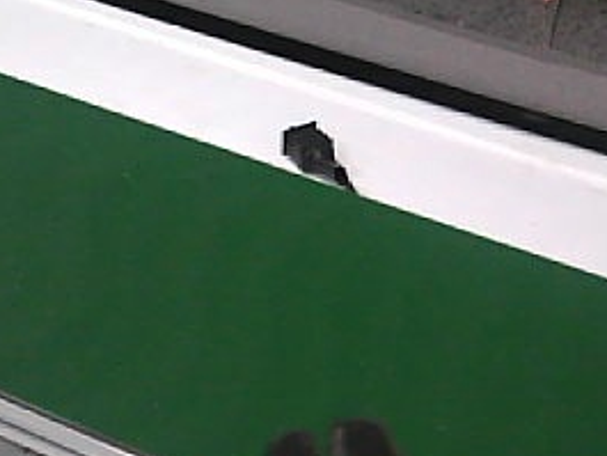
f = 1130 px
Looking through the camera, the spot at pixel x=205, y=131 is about 58.9 centimetres away.
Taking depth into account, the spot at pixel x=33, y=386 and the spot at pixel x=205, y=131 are 24.6 centimetres apart.
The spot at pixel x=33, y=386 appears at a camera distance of 36.8 centimetres.
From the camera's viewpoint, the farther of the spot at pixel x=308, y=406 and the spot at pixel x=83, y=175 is the spot at pixel x=83, y=175.
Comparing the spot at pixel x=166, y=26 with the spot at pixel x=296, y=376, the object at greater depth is the spot at pixel x=166, y=26.
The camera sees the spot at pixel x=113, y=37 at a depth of 65.1 centimetres.
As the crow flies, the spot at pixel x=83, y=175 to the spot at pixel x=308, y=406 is 14.6 centimetres.
